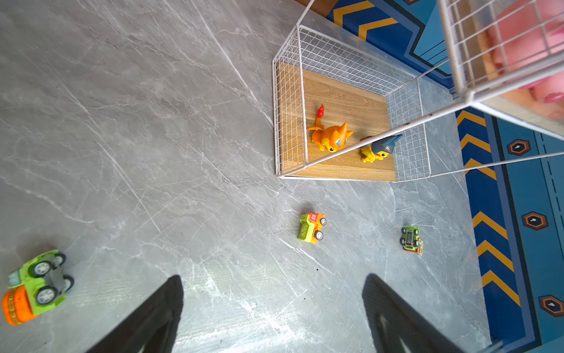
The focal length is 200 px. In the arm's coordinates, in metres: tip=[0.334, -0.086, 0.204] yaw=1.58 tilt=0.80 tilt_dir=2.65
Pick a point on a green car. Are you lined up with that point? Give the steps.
Green car: at (412, 243)
Where the gripper would land, going straight down: (208, 244)
Gap right in the picture ≈ 0.412 m
Gap up in the picture ≈ -0.018 m
Picture right, in the arm's axes = (cos(yaw), sin(yaw)) = (cos(1.58), sin(1.58)) = (-0.009, 1.000)
Picture up, in the arm's axes = (-sin(yaw), cos(yaw)) = (-1.000, -0.009)
Move = gap right * picture right + gap up * picture up = 0.412 * (-0.009, 1.000) + (-0.018) * (-1.000, -0.009) = (0.014, 0.412) m
New position = tip + move = (0.334, -0.086) + (0.014, 0.412) = (0.348, 0.326) m
Distance to move = sqrt(0.014^2 + 0.412^2) = 0.412 m
Lined up (within 0.02 m)? 0.412 >= 0.02, so no
